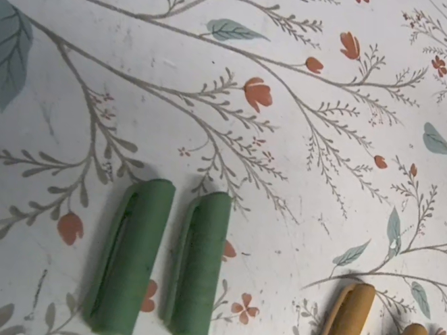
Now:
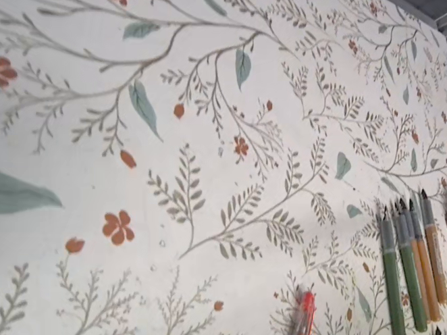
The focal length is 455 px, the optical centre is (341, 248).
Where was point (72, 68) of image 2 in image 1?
out of view
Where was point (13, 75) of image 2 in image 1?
[445, 72]
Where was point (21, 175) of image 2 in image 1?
[441, 132]
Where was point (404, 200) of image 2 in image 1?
out of view
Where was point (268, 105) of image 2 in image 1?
out of view
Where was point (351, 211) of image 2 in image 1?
out of view
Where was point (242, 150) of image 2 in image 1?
out of view
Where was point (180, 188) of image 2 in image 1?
out of view
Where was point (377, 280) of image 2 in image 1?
out of view
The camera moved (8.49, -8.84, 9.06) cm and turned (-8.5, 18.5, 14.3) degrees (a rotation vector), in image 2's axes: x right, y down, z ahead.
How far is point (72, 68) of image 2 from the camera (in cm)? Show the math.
Same point in image 1: out of view, so can't triangulate
Depth by eye ≈ 22.8 cm
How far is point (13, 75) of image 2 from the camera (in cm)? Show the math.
Same point in image 1: (445, 72)
Lens distortion: small, but non-square pixels can throw off triangulation
Depth by eye ≈ 20.5 cm
